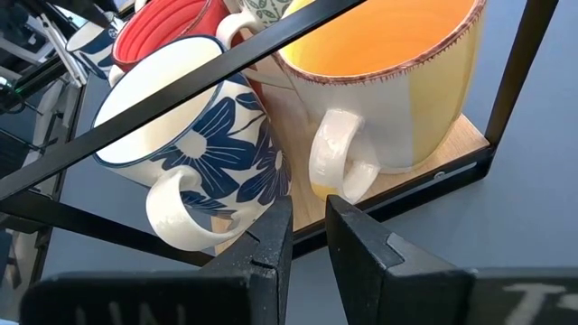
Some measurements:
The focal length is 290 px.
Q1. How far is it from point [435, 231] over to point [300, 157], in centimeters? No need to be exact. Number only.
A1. 12

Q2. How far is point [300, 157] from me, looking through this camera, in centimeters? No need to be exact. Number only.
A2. 25

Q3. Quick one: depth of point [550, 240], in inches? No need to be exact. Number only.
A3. 7

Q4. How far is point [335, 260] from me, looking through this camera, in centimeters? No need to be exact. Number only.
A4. 9

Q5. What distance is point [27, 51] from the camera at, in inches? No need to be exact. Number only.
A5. 23

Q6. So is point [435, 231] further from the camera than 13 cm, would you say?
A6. yes

